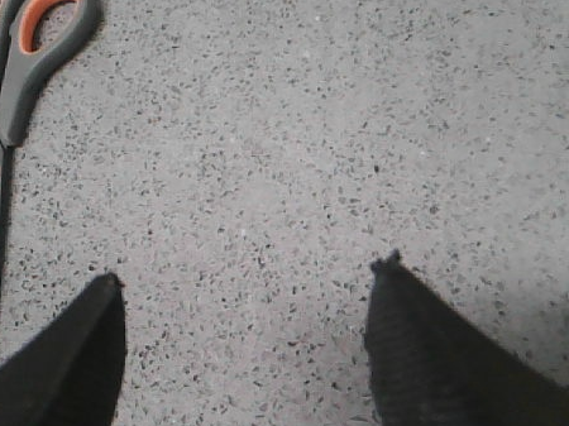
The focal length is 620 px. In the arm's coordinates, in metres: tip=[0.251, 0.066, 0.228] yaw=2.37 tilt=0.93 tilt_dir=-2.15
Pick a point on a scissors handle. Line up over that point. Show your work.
Scissors handle: at (30, 65)
Going straight down, the gripper lands at: (335, 406)
Error right in the picture ≈ -0.131 m
Error up in the picture ≈ 0.160 m
Picture right, in the arm's axes = (cos(yaw), sin(yaw)) = (cos(2.37), sin(2.37)) = (-0.717, 0.697)
Picture up, in the arm's axes = (-sin(yaw), cos(yaw)) = (-0.697, -0.717)
Move = error right * picture right + error up * picture up = -0.131 * (-0.717, 0.697) + 0.160 * (-0.697, -0.717) = (-0.018, -0.206) m
Goal = tip + move = (0.251, 0.066) + (-0.018, -0.206) = (0.233, -0.140) m
Length of the move = sqrt((-0.018)^2 + (-0.206)^2) = 0.207 m
Lined up to begin with (within 0.02 m)? 0.207 >= 0.02, so no
